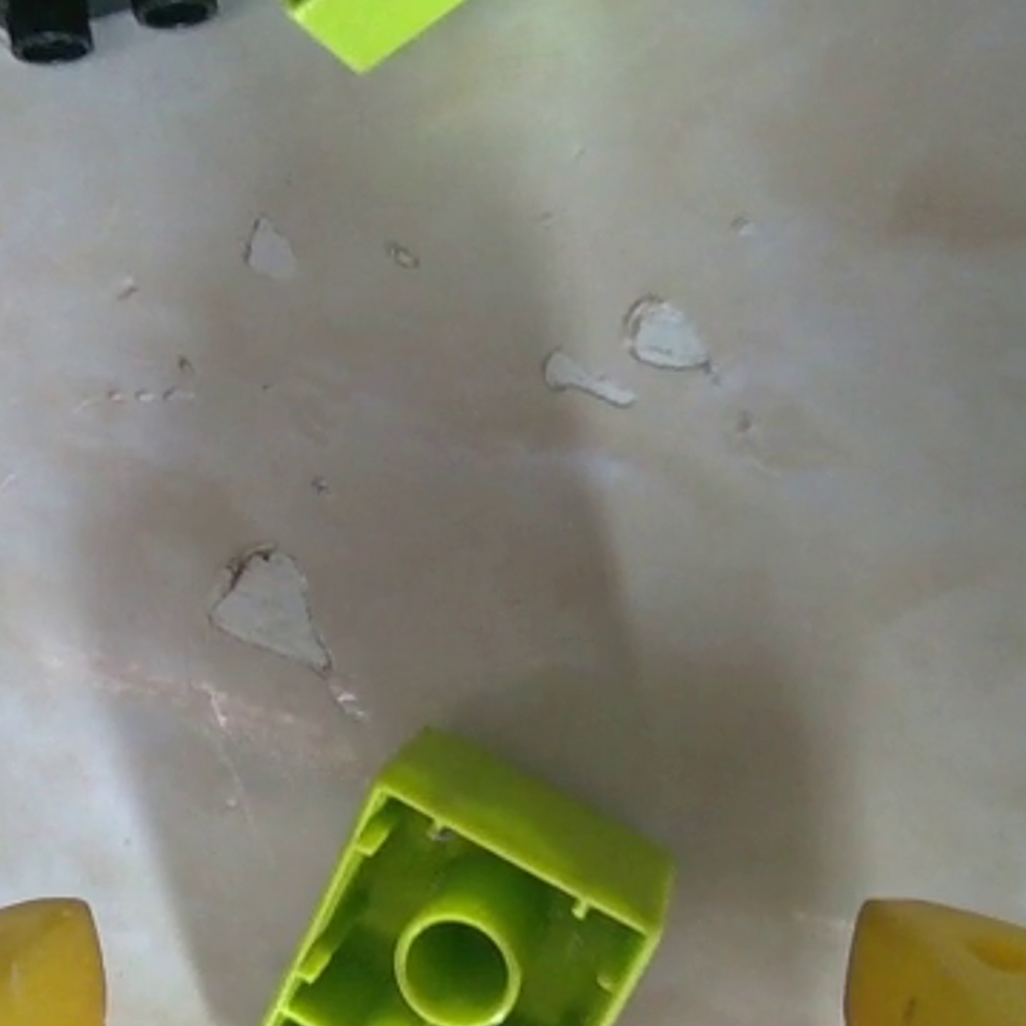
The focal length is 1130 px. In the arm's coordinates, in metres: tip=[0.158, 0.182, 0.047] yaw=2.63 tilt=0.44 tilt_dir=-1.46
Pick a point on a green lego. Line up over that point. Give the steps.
Green lego: pixel (441, 993)
Spot straight below the gripper: (531, 861)
Error right in the image ≈ -0.009 m
Error up in the image ≈ -0.014 m
Image right, in the arm's axes = (cos(yaw), sin(yaw)) = (cos(2.63), sin(2.63)) = (-0.872, 0.490)
Image up, in the arm's axes = (-sin(yaw), cos(yaw)) = (-0.490, -0.872)
Move = error right * image right + error up * image up = -0.009 * (-0.872, 0.490) + (-0.014) * (-0.490, -0.872) = (0.015, 0.008) m
Goal = tip + move = (0.158, 0.182) + (0.015, 0.008) = (0.173, 0.190) m
Distance to move = sqrt(0.015^2 + 0.008^2) = 0.017 m
Lined up to begin with (within 0.02 m)? 0.017 < 0.02, so yes
